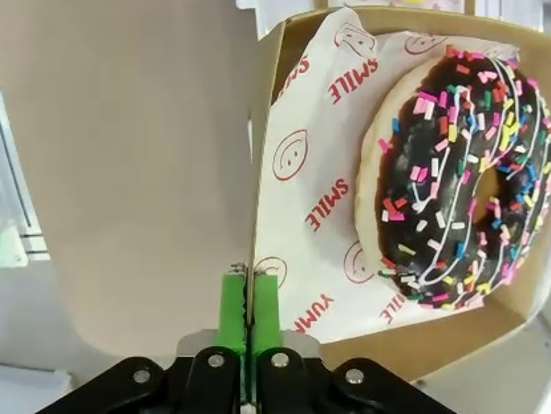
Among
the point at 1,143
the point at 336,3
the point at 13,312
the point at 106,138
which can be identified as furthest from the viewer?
the point at 13,312

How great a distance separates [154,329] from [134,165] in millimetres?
218

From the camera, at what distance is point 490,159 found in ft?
0.495

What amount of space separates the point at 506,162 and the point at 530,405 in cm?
274.8

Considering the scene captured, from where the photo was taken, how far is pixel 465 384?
2.086 m

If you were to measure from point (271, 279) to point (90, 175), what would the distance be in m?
0.369

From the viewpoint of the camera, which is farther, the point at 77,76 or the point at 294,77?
the point at 77,76

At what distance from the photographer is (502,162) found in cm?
16.2

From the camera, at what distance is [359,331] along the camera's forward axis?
0.204m

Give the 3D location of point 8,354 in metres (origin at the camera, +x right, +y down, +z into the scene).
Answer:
(-1.088, 0.636, 1.732)

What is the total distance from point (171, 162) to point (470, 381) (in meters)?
2.117

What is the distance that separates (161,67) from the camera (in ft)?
1.366

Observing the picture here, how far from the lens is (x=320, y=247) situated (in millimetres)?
172

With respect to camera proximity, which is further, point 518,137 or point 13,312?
point 13,312

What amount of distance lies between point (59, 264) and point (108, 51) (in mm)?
255

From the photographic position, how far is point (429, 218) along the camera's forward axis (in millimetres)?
147

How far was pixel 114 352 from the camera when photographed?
22.91 inches

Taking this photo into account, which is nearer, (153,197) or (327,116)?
(327,116)

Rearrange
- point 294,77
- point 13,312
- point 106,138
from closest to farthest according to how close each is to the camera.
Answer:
point 294,77 → point 106,138 → point 13,312

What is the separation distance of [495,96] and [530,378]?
256.1cm

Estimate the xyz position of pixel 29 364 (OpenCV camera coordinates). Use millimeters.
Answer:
(-1001, 673, 1758)

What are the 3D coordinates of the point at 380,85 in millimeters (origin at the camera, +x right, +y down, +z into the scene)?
(35, -39, 154)

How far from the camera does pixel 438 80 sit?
0.468 ft
